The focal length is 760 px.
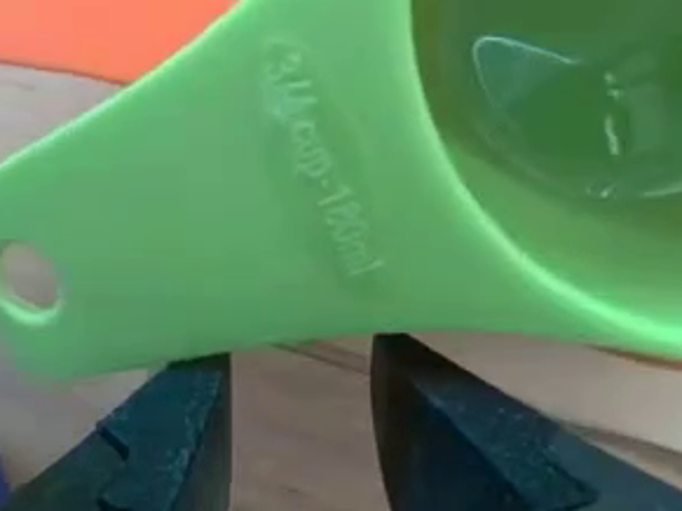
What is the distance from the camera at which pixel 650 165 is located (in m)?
0.133

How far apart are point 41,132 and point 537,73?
90 millimetres

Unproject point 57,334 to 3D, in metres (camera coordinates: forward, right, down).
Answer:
(0.095, -0.037, 0.010)

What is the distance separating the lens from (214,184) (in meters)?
0.081

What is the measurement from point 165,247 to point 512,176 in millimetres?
68

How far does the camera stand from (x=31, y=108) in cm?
13.6

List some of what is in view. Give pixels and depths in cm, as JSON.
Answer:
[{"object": "green cup", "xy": [598, 116], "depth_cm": 13.3}]

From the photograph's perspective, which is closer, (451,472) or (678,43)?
(451,472)

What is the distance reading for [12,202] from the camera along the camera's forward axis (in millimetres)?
88

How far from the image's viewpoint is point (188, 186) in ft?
0.269

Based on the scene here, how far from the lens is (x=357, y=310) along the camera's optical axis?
0.275ft

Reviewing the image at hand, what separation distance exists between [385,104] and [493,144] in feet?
0.205

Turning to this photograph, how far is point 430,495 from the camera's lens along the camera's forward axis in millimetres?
85

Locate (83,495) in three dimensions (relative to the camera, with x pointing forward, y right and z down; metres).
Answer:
(0.059, -0.021, 0.019)

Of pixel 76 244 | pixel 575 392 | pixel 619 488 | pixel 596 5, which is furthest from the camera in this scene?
pixel 575 392

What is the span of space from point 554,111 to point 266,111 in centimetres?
7.1

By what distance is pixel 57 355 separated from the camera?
96 millimetres

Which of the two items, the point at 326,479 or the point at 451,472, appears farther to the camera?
the point at 326,479
